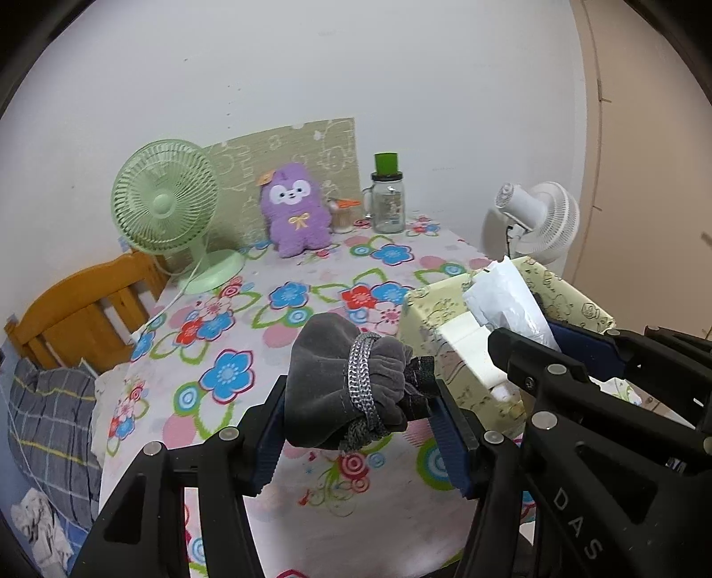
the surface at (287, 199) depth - 54 cm
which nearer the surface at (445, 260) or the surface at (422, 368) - the surface at (422, 368)
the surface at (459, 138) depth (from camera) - 65 cm
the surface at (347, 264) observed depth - 52 cm
